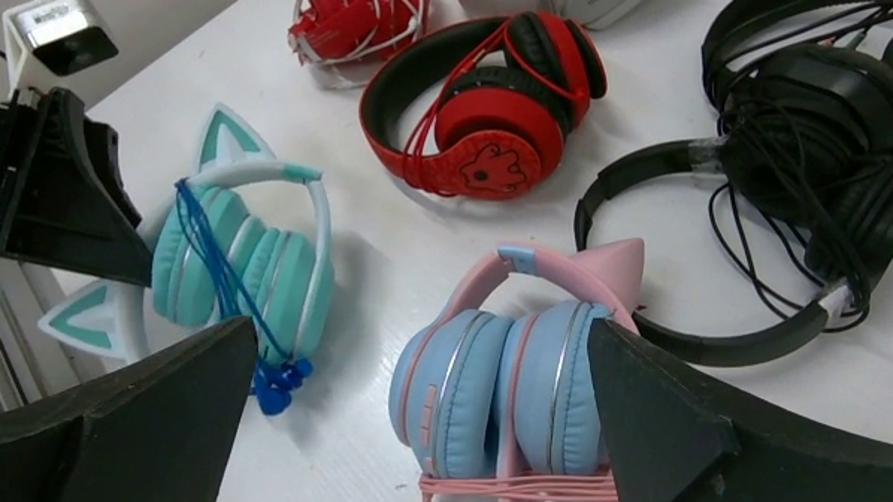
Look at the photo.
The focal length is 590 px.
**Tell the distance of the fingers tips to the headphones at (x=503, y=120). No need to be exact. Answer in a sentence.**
The gap from the gripper tips to the headphones at (x=503, y=120) is around 24 centimetres.

